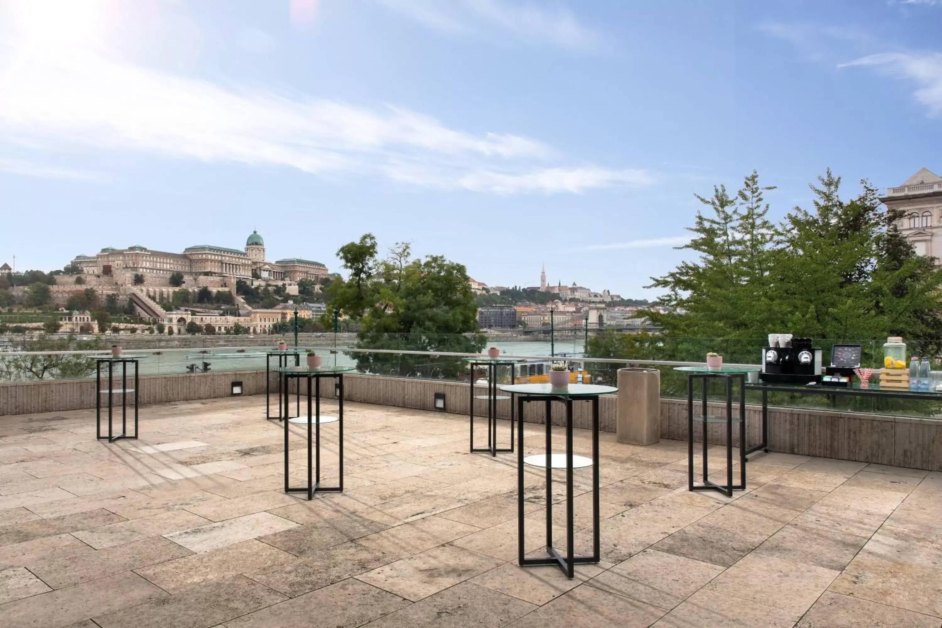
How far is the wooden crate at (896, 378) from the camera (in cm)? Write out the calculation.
Opposite edges: (879, 379), (908, 379)
Physical size ≈ 24.6 cm
Size in pixels = 908 - 879 = 29 px
Focal length ≈ 650 px
Depth = focal length * physical size / size in pixels = 650 * 24.6 / 29 = 551.4 cm
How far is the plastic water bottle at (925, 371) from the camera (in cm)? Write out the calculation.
Opposite edges: (925, 356), (925, 391)
Physical size ≈ 29.8 cm
Size in pixels = 391 - 356 = 35 px
Depth = focal length * physical size / size in pixels = 650 * 29.8 / 35 = 553.4 cm
